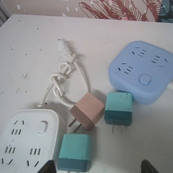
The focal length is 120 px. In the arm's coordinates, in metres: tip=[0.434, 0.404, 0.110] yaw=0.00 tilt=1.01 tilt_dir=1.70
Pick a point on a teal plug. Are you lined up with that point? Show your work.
Teal plug: at (74, 153)
Going straight down, the gripper lands at: (109, 168)
Error right in the picture ~ -0.045 m
Error up in the picture ~ 0.017 m
Picture right, in the arm's axes = (cos(yaw), sin(yaw)) = (cos(0.00), sin(0.00)) = (1.000, 0.000)
Picture up, in the arm's axes = (-sin(yaw), cos(yaw)) = (0.000, 1.000)
Move = error right * picture right + error up * picture up = -0.045 * (1.000, 0.000) + 0.017 * (0.000, 1.000) = (-0.045, 0.017) m
Goal = tip + move = (0.434, 0.404) + (-0.045, 0.017) = (0.389, 0.421) m
Length of the move = sqrt((-0.045)**2 + 0.017**2) = 0.048 m
Lined up (within 0.02 m)? 0.048 >= 0.02, so no
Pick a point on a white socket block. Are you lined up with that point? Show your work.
White socket block: at (26, 145)
Going straight down, the gripper lands at: (109, 168)
Error right in the picture ~ -0.117 m
Error up in the picture ~ 0.028 m
Picture right, in the arm's axes = (cos(yaw), sin(yaw)) = (cos(0.00), sin(0.00)) = (1.000, 0.000)
Picture up, in the arm's axes = (-sin(yaw), cos(yaw)) = (0.000, 1.000)
Move = error right * picture right + error up * picture up = -0.117 * (1.000, 0.000) + 0.028 * (0.000, 1.000) = (-0.117, 0.028) m
Goal = tip + move = (0.434, 0.404) + (-0.117, 0.028) = (0.317, 0.432) m
Length of the move = sqrt((-0.117)**2 + 0.028**2) = 0.120 m
Lined up (within 0.02 m)? 0.120 >= 0.02, so no
